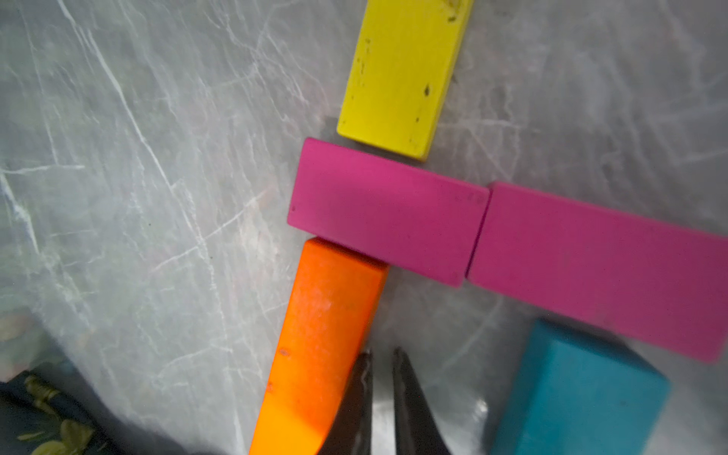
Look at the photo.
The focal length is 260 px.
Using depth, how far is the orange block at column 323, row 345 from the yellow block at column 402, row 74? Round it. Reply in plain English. Measured in 3D, the distance from the orange block at column 323, row 345 to the yellow block at column 402, row 74 is 8 cm.
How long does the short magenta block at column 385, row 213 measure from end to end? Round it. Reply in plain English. The longest visible dimension of the short magenta block at column 385, row 213 is 6 cm.
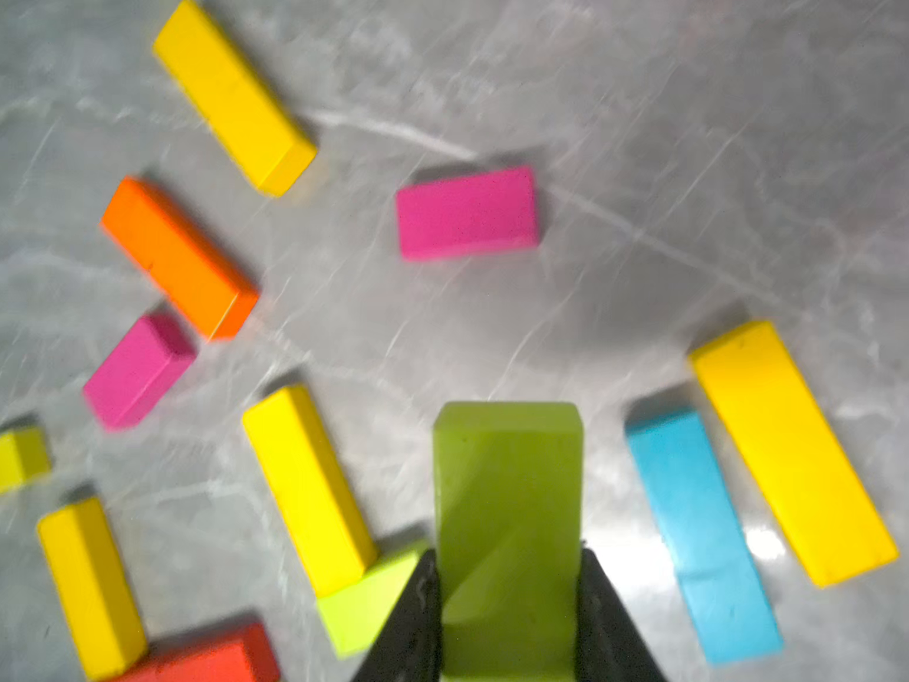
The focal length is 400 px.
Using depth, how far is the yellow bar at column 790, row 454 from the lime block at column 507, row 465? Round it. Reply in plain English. Measured in 3D, the distance from the yellow bar at column 790, row 454 to the lime block at column 507, row 465 is 13 cm.
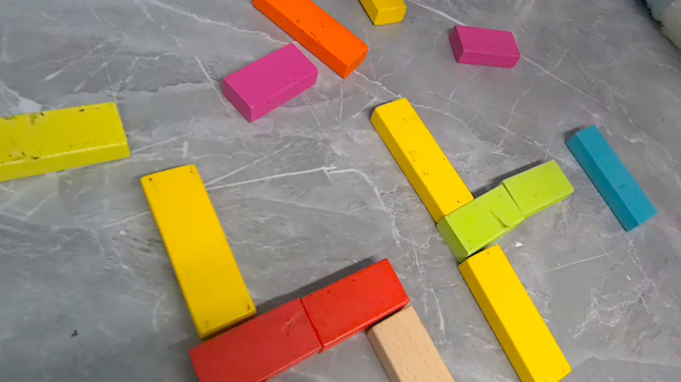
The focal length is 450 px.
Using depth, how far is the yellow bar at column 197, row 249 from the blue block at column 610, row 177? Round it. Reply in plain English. Measured in 3D, the distance from the yellow bar at column 197, row 249 to the blue block at column 610, row 177 is 32 cm.
